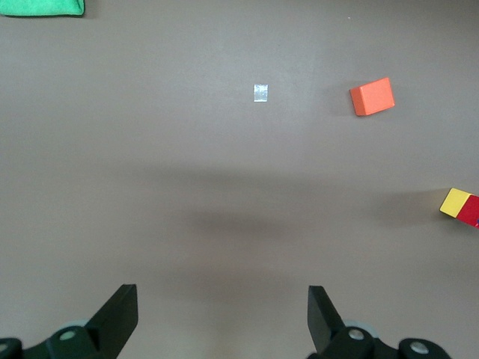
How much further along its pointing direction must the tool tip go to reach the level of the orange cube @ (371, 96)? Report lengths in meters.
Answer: 0.334 m
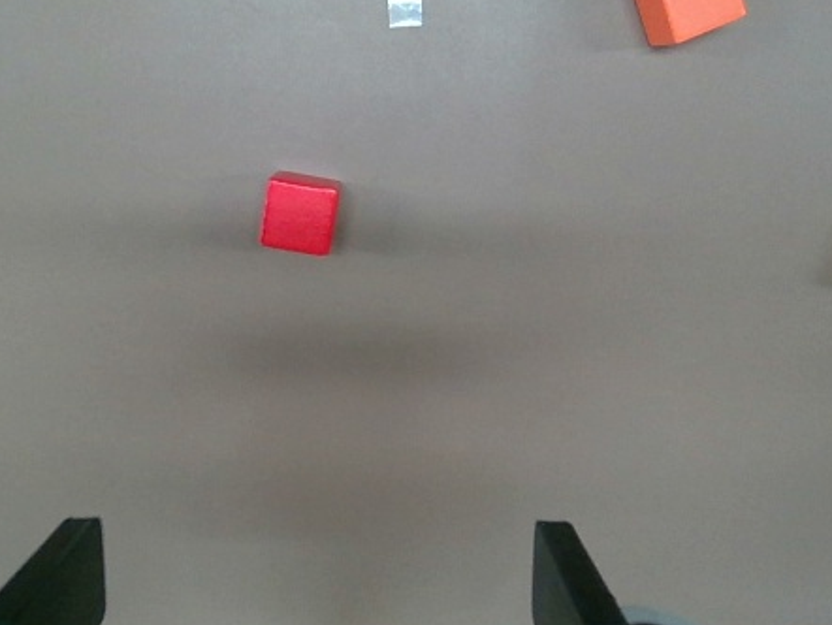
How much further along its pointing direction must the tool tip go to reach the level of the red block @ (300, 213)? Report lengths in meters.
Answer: 0.356 m
